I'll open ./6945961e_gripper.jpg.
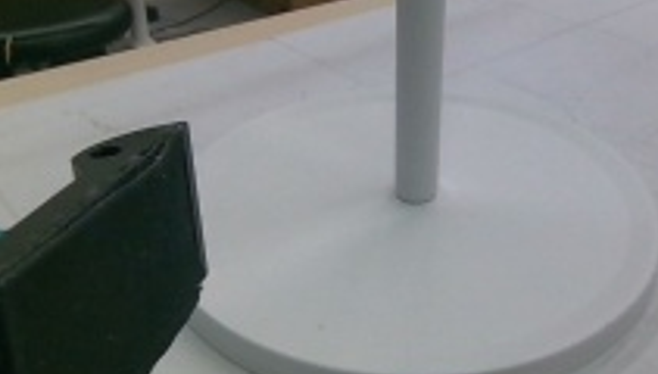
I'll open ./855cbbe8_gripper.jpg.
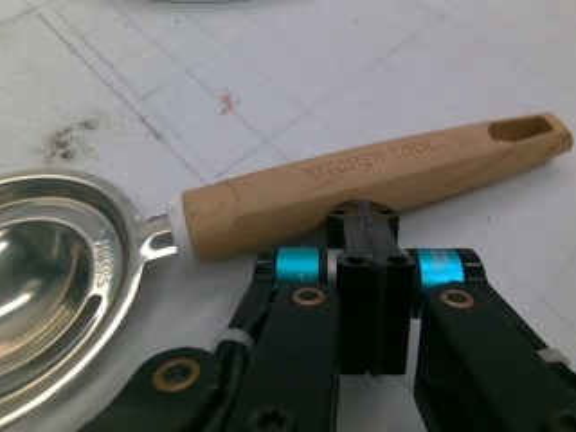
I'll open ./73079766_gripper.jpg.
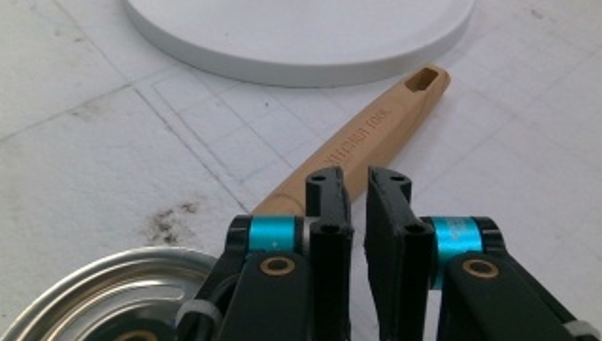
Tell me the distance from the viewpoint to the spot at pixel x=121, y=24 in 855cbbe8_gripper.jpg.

Roughly 16.8 cm.

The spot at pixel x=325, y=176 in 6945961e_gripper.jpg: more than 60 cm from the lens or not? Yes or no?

No.

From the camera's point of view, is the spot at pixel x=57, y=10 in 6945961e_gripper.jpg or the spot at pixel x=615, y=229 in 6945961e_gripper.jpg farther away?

The spot at pixel x=57, y=10 in 6945961e_gripper.jpg.

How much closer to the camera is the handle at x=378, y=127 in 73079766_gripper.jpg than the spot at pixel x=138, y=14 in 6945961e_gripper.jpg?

189.2 cm.

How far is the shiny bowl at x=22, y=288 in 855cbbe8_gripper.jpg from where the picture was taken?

Roughly 11.2 cm.

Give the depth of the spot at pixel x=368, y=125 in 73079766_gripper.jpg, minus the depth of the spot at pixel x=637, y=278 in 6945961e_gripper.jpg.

-8.7 cm.

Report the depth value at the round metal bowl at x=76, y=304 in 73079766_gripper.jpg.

Roughly 12.3 cm.

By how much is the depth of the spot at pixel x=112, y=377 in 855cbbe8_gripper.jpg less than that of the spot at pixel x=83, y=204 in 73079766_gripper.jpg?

4.7 cm.

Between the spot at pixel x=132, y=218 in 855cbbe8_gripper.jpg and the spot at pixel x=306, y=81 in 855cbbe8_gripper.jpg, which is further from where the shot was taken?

The spot at pixel x=306, y=81 in 855cbbe8_gripper.jpg.

